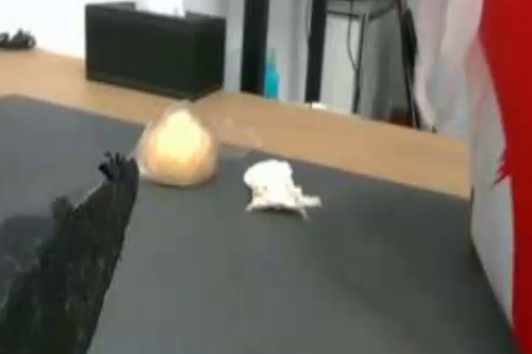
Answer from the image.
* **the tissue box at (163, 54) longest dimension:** 224 mm
